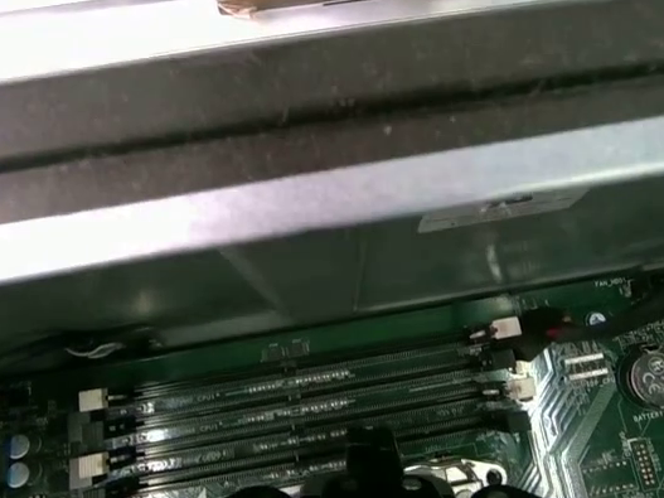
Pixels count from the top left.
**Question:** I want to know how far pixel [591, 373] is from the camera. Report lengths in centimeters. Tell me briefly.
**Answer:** By my estimate, pixel [591, 373] is 18.1 cm from the camera.

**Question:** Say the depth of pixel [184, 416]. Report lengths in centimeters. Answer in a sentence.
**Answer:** Relative to the camera, pixel [184, 416] sits at a depth of 17.9 cm.

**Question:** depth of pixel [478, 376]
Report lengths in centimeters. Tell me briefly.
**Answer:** The range from the camera to pixel [478, 376] is 17.8 cm.

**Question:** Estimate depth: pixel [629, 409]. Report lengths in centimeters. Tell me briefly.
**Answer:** Looking through the camera, pixel [629, 409] is about 17.7 cm away.

